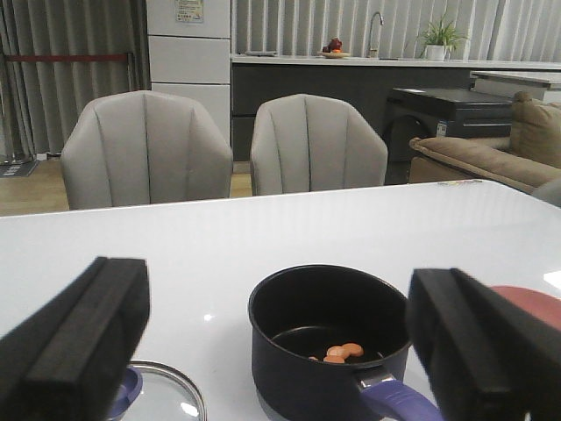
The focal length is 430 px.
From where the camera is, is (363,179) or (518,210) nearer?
(518,210)

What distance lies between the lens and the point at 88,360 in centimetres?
7.3

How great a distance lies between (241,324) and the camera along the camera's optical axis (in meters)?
0.542

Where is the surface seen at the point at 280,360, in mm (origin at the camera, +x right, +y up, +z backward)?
(-1, -151, -386)

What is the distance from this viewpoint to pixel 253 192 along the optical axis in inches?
53.29

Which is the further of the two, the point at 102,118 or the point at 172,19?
the point at 172,19

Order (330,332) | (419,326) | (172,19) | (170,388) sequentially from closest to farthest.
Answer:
(419,326)
(170,388)
(330,332)
(172,19)

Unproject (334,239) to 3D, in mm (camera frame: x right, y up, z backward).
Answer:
(97, -89, -786)

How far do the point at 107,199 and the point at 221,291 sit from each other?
0.810 metres

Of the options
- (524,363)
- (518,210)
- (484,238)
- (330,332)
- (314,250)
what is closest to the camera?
(524,363)

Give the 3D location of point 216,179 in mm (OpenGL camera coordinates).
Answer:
(-199, 36, -1330)

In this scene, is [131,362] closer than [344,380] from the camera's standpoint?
No

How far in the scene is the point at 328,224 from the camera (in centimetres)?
84.6

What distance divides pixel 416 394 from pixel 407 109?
2184 millimetres

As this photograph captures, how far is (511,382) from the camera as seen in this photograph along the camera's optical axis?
72 mm

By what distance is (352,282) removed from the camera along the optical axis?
49.7 centimetres

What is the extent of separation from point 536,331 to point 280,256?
2.146ft

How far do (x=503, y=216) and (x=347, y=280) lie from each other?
0.586 m

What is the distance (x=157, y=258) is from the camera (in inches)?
27.46

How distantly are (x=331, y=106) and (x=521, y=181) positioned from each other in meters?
0.708

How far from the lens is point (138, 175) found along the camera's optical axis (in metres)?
1.348

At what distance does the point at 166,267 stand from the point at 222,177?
66.9 cm

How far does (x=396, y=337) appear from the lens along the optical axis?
0.458m
